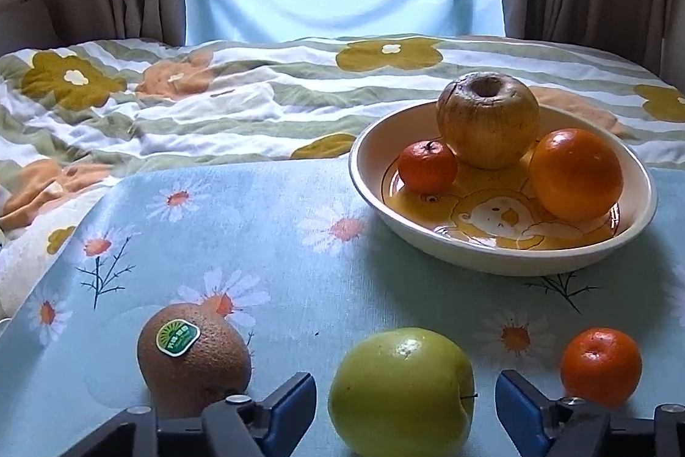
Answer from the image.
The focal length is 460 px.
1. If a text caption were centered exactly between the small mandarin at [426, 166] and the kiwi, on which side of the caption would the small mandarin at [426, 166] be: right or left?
Right
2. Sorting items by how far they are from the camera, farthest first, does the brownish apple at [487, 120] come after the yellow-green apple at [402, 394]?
No
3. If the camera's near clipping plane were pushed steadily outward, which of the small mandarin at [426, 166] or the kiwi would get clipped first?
The kiwi
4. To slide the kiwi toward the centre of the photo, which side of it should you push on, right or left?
Left
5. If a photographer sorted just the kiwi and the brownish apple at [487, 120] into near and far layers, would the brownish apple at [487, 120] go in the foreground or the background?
The background
